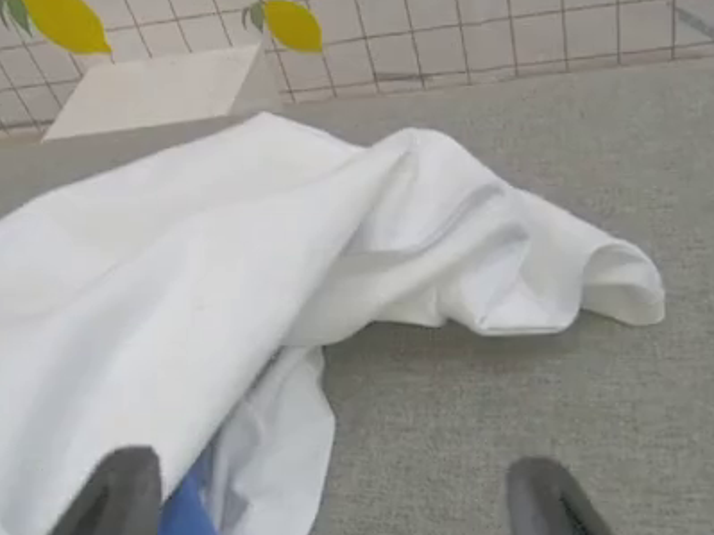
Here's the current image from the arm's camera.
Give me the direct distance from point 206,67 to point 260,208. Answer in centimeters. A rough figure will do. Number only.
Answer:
78
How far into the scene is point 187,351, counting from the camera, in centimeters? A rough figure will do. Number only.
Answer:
22
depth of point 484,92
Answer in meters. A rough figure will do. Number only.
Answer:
0.40
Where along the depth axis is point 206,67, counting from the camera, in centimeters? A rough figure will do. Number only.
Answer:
98
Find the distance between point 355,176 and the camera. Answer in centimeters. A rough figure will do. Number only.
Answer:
25
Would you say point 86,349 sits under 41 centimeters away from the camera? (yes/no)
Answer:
yes
